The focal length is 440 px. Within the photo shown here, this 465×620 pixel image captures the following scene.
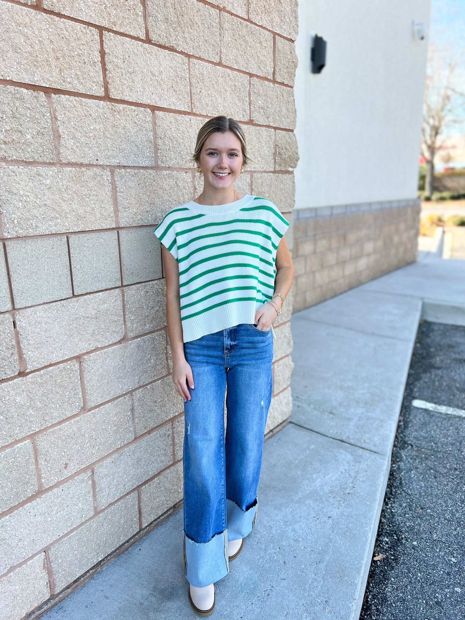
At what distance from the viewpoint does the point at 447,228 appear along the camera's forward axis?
22016 millimetres

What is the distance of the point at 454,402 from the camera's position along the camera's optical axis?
4047 mm

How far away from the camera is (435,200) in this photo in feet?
122

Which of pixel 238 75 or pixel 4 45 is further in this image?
pixel 238 75

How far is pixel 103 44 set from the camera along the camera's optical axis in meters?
1.77

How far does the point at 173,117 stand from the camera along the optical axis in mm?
2139

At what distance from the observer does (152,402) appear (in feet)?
7.38

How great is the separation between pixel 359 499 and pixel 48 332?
6.44ft

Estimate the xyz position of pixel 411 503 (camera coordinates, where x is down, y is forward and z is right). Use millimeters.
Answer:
(1208, 2732, 1114)

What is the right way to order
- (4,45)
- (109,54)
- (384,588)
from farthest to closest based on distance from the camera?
(384,588)
(109,54)
(4,45)

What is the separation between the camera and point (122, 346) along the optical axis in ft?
6.76

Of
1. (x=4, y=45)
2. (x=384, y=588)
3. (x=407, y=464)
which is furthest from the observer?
(x=407, y=464)

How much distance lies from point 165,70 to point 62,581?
2.36 metres

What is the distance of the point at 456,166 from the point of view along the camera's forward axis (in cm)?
4894

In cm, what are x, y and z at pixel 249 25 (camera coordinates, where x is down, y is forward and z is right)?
(-161, 247, 10)

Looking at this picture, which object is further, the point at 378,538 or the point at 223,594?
the point at 378,538

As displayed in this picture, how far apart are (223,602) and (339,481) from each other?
1087 millimetres

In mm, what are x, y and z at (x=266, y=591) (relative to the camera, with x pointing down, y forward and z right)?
(1257, 1959, 151)

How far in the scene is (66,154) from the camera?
1711 millimetres

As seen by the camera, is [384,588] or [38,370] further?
[384,588]

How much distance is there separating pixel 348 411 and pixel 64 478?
237 centimetres

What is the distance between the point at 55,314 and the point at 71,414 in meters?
0.44

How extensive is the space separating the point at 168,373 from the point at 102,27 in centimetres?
159
